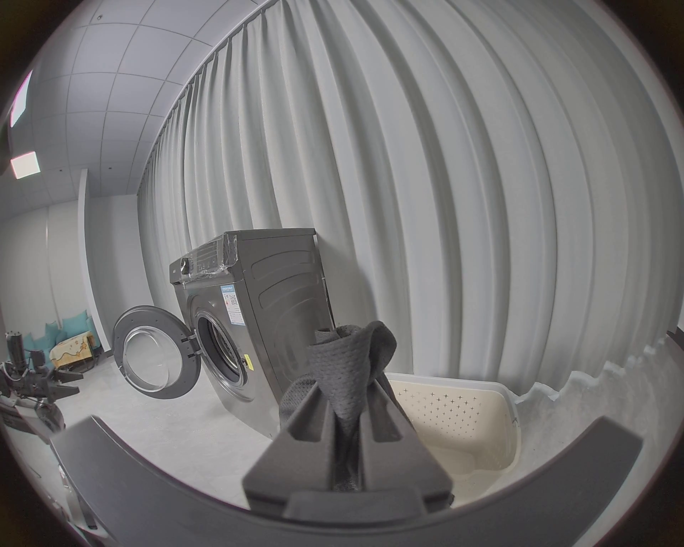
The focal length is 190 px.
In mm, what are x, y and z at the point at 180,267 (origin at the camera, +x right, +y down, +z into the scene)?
(-596, -22, 545)

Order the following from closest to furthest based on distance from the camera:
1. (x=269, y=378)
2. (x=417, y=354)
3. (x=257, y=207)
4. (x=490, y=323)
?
1. (x=269, y=378)
2. (x=490, y=323)
3. (x=417, y=354)
4. (x=257, y=207)

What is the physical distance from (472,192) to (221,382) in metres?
1.25

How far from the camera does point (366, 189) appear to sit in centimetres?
64.0

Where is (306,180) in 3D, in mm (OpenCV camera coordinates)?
(-156, -397, 731)

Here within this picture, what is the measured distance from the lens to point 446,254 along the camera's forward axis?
570 mm

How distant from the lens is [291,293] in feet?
1.98

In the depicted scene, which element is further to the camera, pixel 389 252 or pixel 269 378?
pixel 389 252

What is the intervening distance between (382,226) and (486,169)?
413 millimetres

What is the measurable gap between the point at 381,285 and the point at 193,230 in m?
1.53

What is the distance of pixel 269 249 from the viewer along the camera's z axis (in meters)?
0.54

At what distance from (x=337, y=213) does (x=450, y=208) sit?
43.6 centimetres

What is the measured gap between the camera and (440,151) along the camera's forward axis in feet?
1.69

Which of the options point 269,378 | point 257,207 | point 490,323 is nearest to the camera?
point 269,378

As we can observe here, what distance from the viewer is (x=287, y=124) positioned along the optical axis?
2.534 feet

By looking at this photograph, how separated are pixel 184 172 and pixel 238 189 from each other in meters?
0.80

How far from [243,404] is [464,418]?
0.82 meters

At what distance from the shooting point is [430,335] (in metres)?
0.68

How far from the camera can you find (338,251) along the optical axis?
2.538ft

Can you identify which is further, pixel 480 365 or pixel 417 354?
pixel 417 354

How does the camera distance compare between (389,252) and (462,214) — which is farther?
(389,252)

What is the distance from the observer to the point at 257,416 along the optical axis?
1.925 ft

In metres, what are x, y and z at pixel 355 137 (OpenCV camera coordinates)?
(0.047, -0.513, 0.600)
